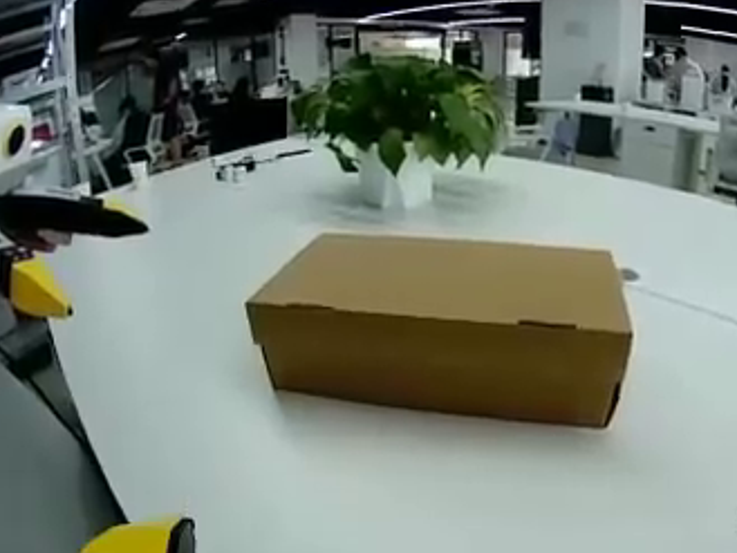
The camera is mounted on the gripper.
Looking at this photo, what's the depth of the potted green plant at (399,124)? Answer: The potted green plant at (399,124) sits about 76.6 cm away.
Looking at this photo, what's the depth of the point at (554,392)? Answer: The point at (554,392) sits about 32.0 cm away.
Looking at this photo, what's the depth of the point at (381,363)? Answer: The point at (381,363) sits about 36.0 cm away.
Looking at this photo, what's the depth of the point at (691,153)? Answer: The point at (691,153) sits about 273.1 cm away.
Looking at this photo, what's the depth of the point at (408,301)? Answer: The point at (408,301) sits about 35.1 cm away.
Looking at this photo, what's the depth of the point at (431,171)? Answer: The point at (431,171) sits about 89.1 cm away.
